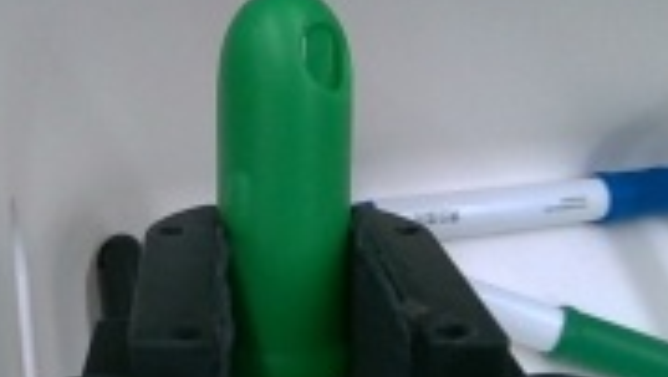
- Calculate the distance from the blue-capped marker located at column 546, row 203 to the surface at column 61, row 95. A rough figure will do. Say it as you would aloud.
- Seventeen centimetres.
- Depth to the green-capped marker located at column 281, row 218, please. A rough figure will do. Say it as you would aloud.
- Ten centimetres.
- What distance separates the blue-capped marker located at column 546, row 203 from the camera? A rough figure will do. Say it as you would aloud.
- Twenty-eight centimetres.
